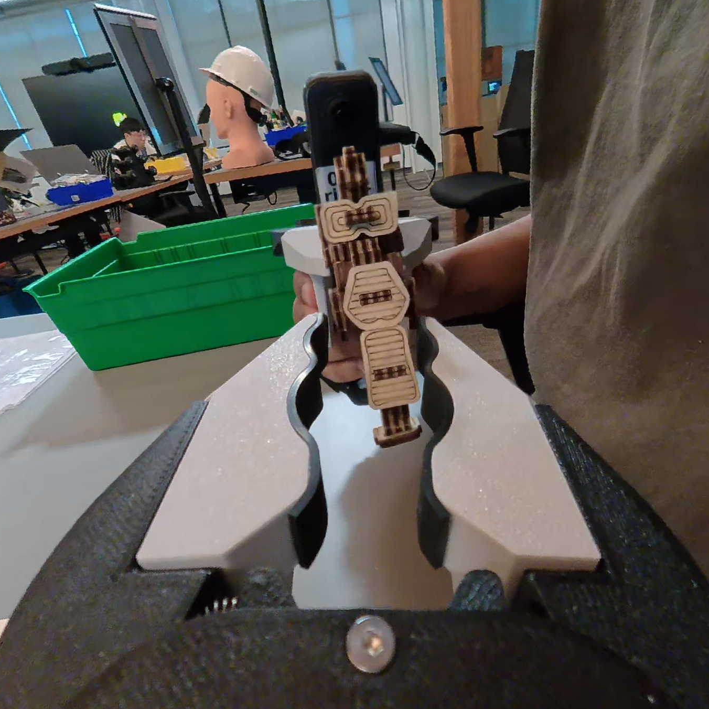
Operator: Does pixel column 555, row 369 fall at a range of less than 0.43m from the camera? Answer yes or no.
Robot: yes
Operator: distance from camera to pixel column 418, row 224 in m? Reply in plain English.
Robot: 0.189m or so.
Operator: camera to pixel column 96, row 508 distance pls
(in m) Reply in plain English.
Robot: Depth: 0.073m.
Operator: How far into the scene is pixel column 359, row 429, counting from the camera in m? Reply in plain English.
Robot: Estimated at 0.314m.
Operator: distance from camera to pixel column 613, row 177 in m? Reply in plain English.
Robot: 0.165m from the camera.
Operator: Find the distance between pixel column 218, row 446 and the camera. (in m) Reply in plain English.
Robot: I'd say 0.084m.
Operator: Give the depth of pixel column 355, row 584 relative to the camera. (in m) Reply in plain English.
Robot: 0.209m or so.
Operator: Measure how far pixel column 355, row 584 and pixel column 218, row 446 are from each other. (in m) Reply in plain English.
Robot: 0.160m
